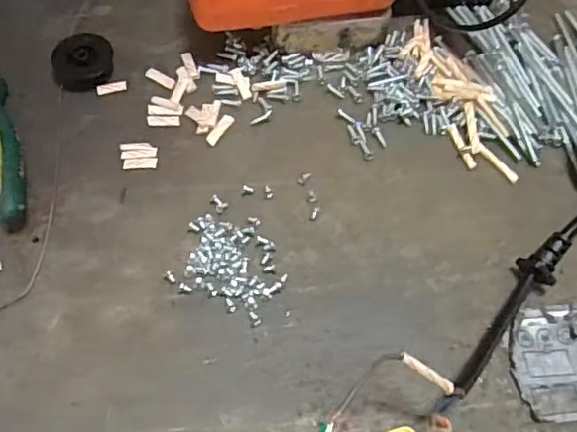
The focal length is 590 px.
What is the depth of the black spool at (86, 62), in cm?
37.8
